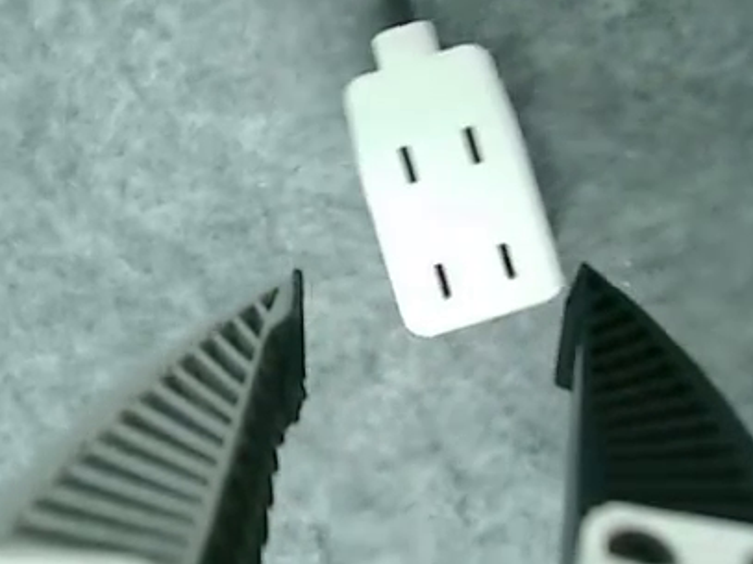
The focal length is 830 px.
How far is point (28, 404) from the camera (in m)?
0.189
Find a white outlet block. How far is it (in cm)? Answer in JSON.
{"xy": [452, 187], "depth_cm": 14.0}
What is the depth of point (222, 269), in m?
0.179
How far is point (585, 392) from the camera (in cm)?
9.8
